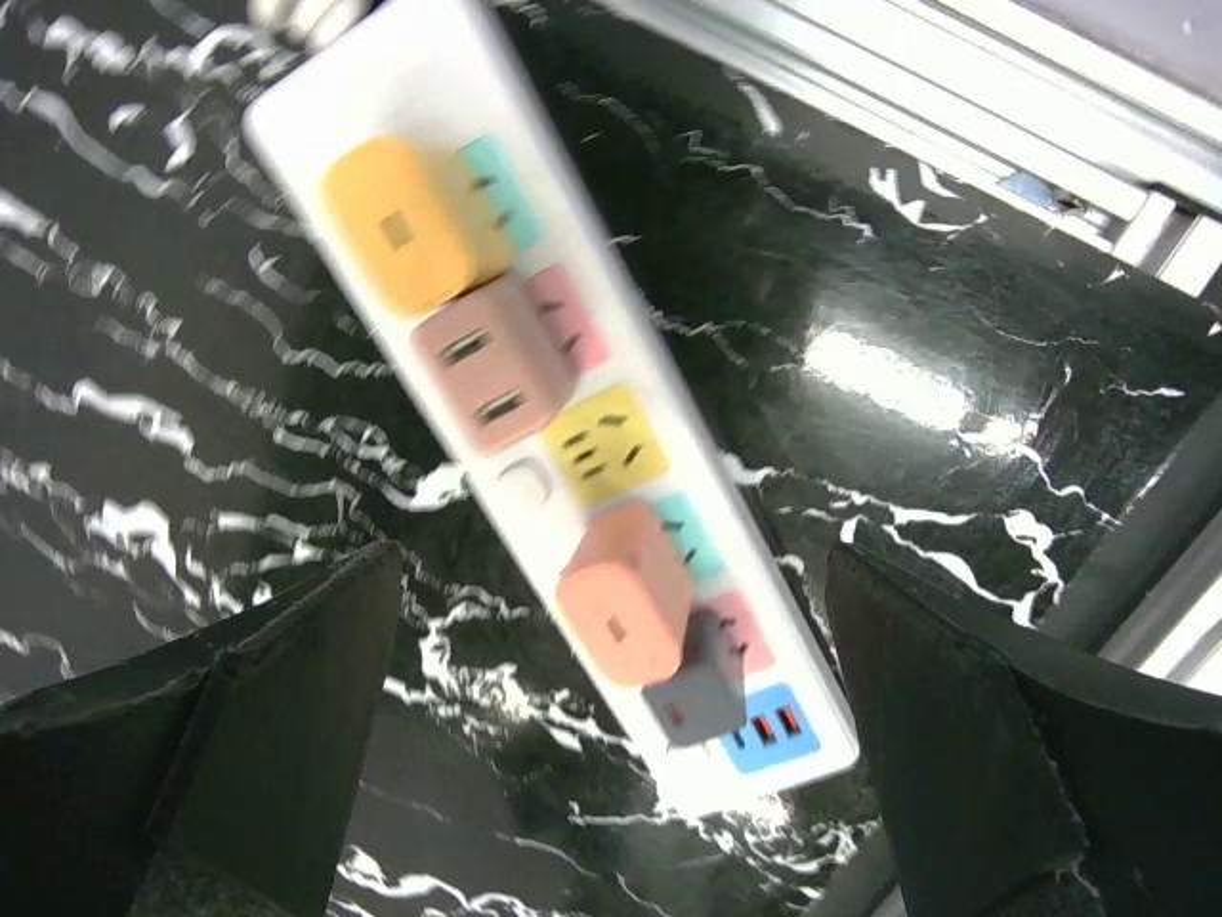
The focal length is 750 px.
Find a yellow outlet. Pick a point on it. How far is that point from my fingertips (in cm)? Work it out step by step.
Where the fingertips would meet: at (609, 564), depth ~ 14.9 cm
Yellow outlet: at (604, 447), depth ~ 24.8 cm
Forward = object depth - fingertip depth = 24.8 - 14.9 = 9.9 cm
Right of the fingertips ~ -0.3 cm
Down from the fingertips ~ -2.6 cm
Straight-line distance = sqrt(forward**2 + right**2 + down**2) = sqrt(9.9**2 + (-0.3)**2 + (-2.6)**2) = 10.2 cm
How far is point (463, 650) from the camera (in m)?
0.321
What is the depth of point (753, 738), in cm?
28.2
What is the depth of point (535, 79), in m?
0.240
